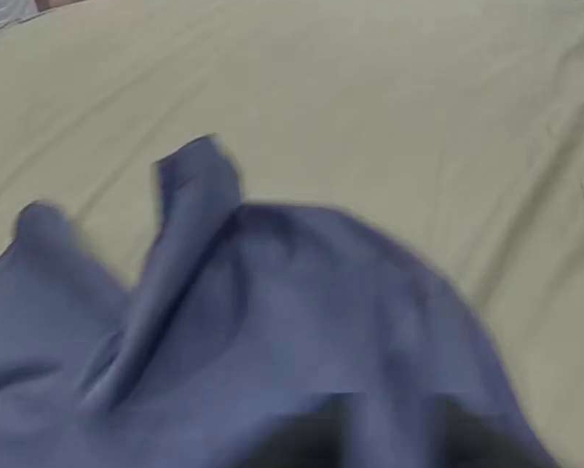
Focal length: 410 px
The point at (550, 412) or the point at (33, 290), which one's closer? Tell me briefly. Should be the point at (550, 412).
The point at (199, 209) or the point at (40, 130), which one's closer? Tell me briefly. Should be the point at (199, 209).
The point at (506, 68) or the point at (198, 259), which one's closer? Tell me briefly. Should be the point at (198, 259).
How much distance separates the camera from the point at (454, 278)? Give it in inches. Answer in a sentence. That's 8.4 in.
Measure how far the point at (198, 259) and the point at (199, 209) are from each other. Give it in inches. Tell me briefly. About 1.0 in.
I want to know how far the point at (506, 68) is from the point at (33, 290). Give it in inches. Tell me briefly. approx 17.0 in
